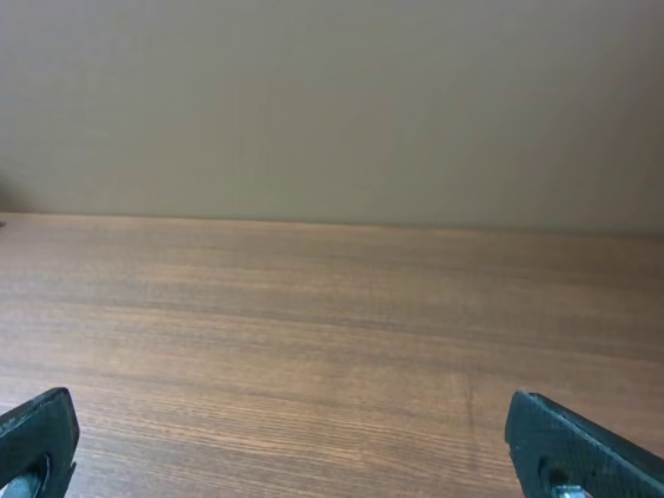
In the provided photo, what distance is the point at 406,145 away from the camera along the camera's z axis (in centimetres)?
58.4

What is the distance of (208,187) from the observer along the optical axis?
64.3 centimetres

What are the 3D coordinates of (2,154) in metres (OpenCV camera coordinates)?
(-0.509, -0.146, 0.652)

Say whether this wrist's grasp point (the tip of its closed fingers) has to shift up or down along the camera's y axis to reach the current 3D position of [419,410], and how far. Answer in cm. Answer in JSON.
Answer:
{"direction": "down", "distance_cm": 8.8}

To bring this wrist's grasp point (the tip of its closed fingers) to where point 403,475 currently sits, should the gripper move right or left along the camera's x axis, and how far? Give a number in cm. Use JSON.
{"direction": "right", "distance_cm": 5.3}

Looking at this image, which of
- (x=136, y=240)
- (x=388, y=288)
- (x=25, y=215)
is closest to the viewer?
(x=388, y=288)

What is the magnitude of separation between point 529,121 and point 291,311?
36.7 centimetres

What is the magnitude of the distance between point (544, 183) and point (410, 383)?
14.17 inches

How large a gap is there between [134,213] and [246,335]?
367 millimetres

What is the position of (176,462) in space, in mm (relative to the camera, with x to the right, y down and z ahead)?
(-107, 146, 299)

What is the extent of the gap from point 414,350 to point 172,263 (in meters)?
0.312

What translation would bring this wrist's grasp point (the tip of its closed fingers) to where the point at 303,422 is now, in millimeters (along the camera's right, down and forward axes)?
(-15, 94, 237)

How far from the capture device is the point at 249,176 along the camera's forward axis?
0.628m

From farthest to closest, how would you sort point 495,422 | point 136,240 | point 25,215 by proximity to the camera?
point 25,215
point 136,240
point 495,422

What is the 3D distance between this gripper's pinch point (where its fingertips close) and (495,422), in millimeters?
287

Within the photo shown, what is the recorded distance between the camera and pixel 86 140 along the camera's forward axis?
62.6cm

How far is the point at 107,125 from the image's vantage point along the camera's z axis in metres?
0.612

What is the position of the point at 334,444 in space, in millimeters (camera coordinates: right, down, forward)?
(1, 137, 315)

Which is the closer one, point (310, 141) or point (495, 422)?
point (495, 422)

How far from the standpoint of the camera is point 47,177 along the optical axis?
66.4cm

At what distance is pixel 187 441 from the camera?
31.4cm

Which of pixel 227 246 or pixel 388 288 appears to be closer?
pixel 388 288

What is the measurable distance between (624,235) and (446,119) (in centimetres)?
28.3

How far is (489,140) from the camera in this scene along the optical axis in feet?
1.874

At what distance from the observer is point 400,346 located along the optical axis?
16.15 inches

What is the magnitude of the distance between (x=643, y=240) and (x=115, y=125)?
0.721m

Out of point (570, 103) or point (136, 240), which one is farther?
point (136, 240)
